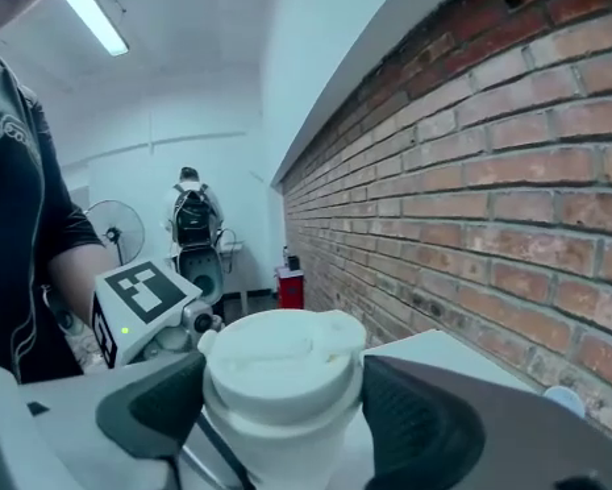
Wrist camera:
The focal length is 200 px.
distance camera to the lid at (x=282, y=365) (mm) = 71
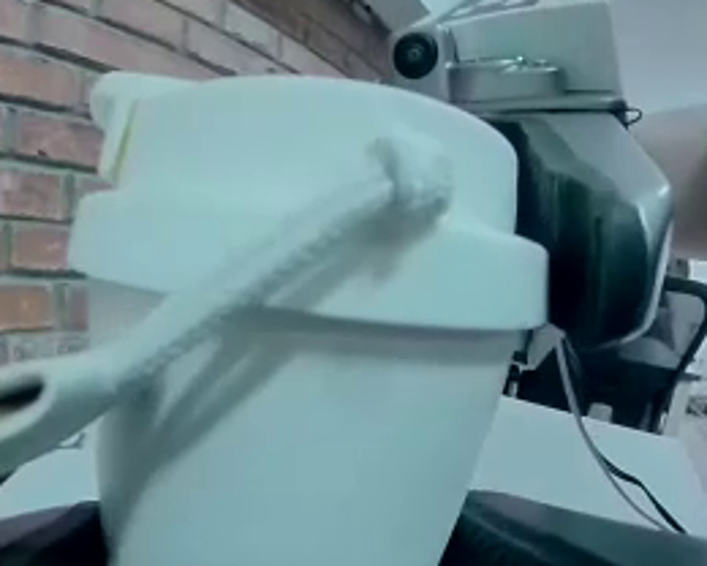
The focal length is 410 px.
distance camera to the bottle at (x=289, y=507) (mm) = 50
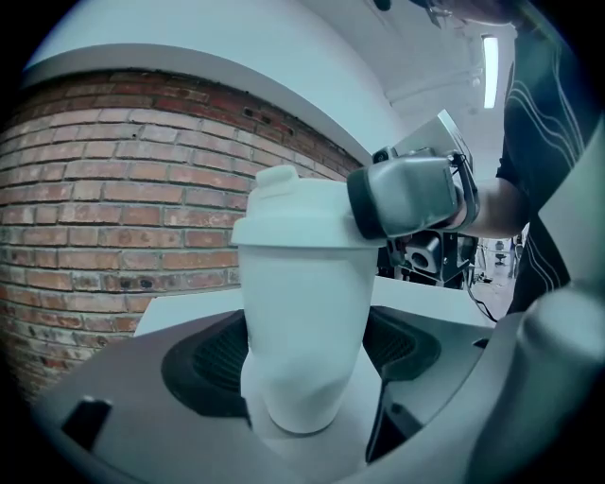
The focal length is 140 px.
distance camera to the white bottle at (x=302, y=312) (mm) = 53
